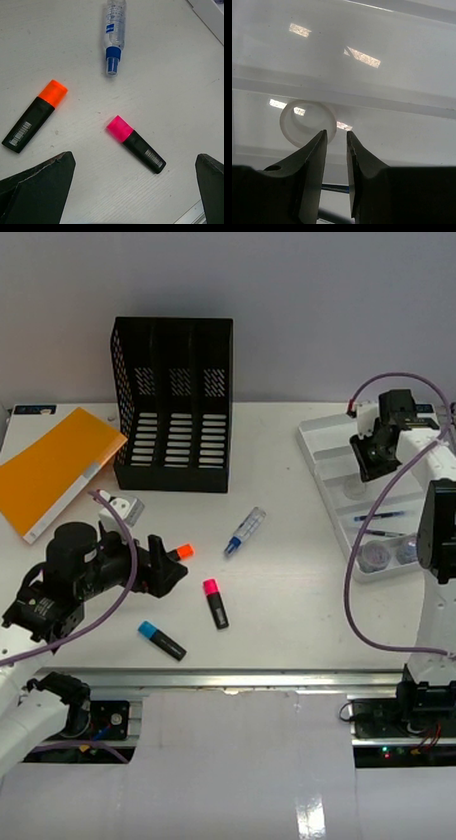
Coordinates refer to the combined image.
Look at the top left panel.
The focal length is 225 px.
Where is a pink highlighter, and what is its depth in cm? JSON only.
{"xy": [135, 143], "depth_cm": 32.5}
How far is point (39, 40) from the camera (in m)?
0.320
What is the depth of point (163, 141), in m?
0.361
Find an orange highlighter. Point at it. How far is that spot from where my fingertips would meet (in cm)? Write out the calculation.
Where the fingertips would meet: at (133, 158), depth: about 14.9 cm
Orange highlighter: at (35, 116), depth: about 28.2 cm
Forward = object depth - fingertip depth = 28.2 - 14.9 = 13.3 cm
Right of the fingertips: about -13.0 cm
Down from the fingertips: about -3.8 cm
Straight-line distance = sqrt(forward^2 + right^2 + down^2) = sqrt(13.3^2 + (-13.0)^2 + (-3.8)^2) = 19.0 cm
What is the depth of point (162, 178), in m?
0.346
